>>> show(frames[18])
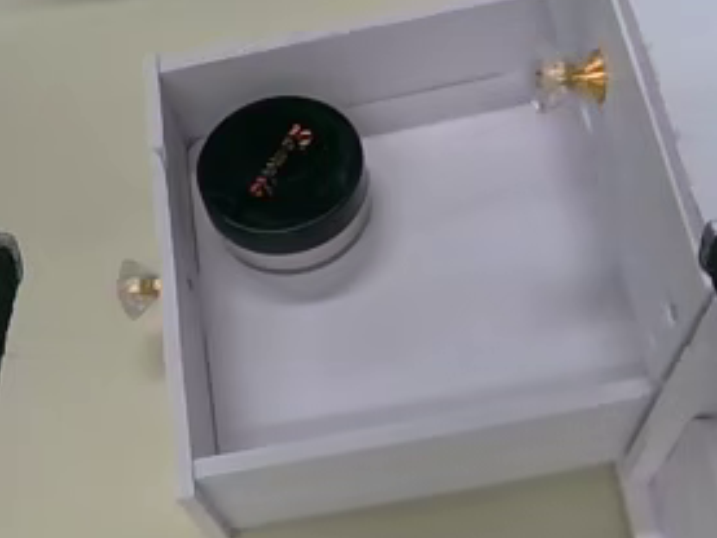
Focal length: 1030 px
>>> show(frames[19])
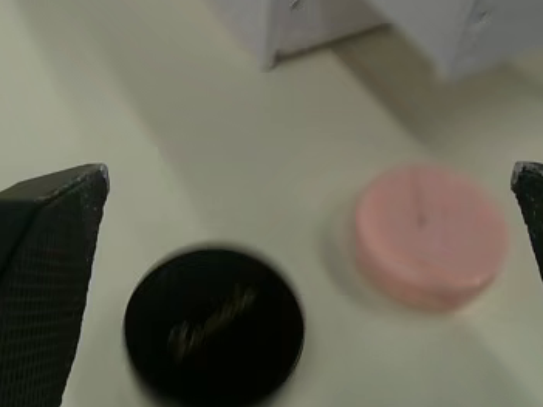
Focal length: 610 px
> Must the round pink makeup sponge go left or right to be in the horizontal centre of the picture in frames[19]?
Left
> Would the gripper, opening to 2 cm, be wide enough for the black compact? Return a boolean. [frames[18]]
False
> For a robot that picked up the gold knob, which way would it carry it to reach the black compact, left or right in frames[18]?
Right
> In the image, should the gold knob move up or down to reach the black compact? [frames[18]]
Up
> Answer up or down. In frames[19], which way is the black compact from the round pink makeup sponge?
Down
